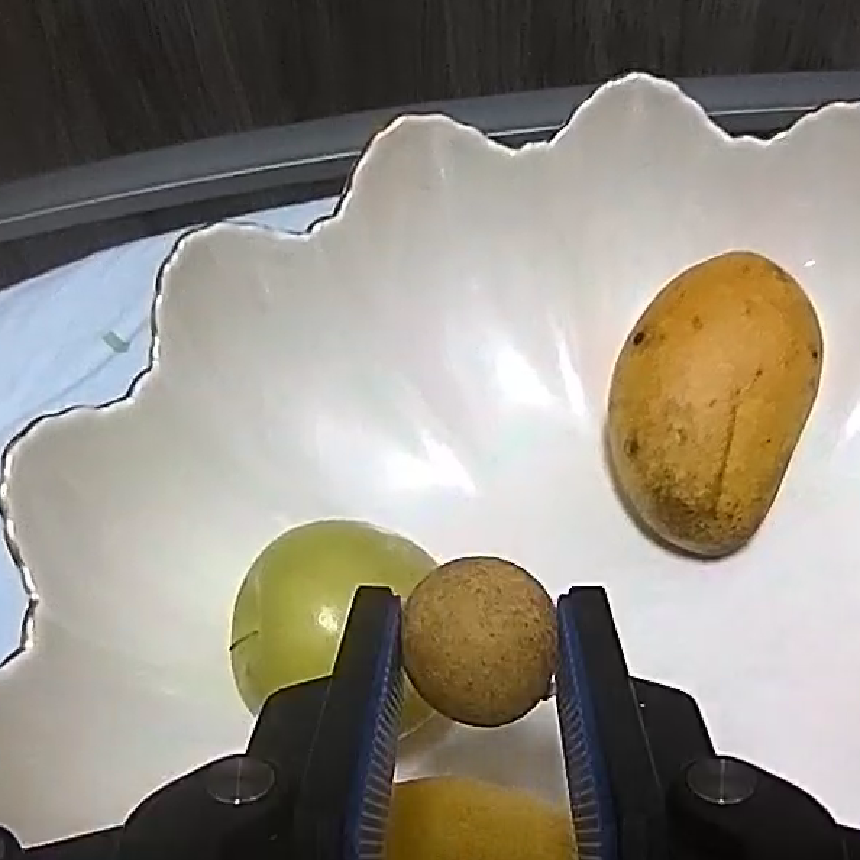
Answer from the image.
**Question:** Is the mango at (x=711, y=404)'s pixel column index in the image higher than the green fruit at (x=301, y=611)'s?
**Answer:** yes

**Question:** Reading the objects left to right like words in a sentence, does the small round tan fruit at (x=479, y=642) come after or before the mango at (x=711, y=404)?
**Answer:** before

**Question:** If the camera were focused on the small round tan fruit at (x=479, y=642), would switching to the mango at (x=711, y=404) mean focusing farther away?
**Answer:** yes

